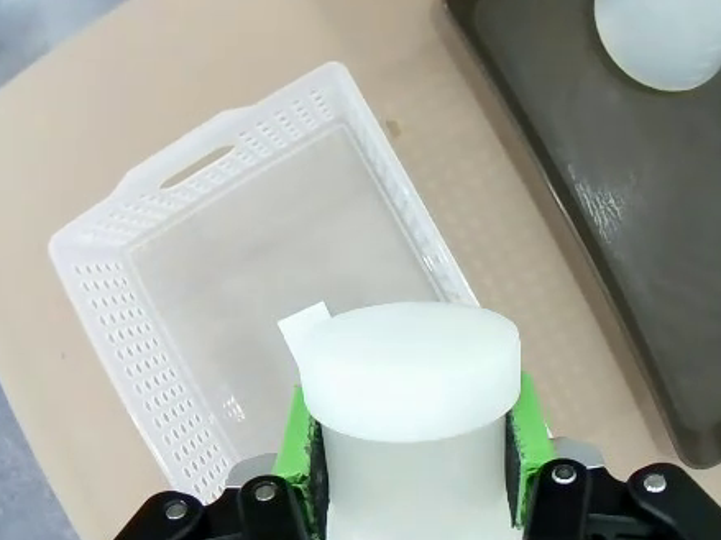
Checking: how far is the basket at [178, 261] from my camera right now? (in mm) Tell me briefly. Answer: 398 millimeters or so.
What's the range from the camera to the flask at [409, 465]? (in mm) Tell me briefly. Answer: That's 118 millimeters.
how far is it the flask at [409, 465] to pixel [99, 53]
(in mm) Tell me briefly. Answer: Straight line: 405 millimeters.
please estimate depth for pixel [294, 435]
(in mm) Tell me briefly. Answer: The depth is 126 millimeters.
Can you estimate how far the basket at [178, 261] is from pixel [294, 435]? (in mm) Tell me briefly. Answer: Approximately 297 millimeters.
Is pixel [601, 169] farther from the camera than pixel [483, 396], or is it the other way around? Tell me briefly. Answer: The farther one is pixel [601, 169].
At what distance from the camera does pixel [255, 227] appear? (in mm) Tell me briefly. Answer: That's 393 millimeters.
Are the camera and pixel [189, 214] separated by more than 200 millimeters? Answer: Yes
